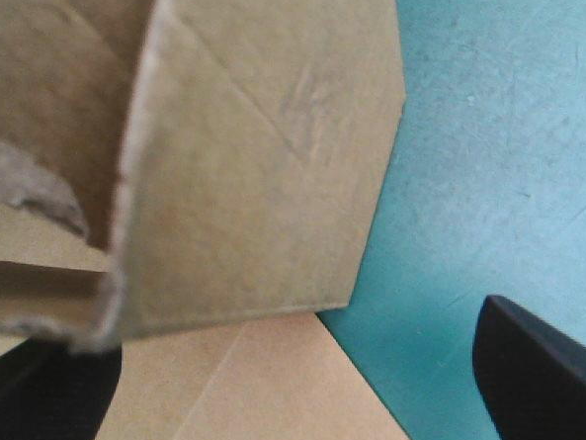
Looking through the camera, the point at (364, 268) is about 22 centimeters away.
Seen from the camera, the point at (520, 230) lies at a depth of 21 centimeters.
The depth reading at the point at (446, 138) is 22 centimeters.
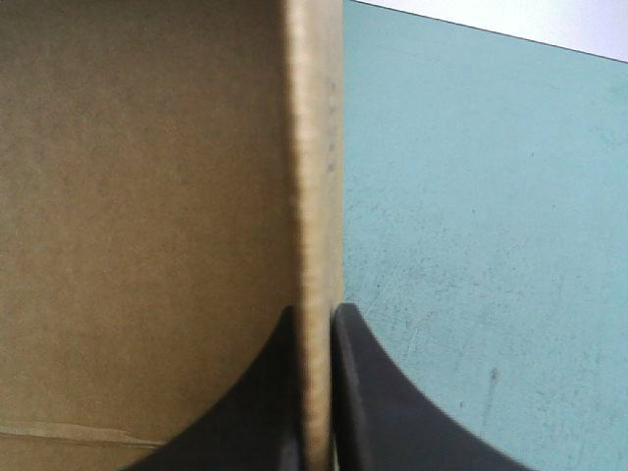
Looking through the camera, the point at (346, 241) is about 44 centimeters away.
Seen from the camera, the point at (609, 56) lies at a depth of 52 centimeters.
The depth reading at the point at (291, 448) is 7 centimeters.
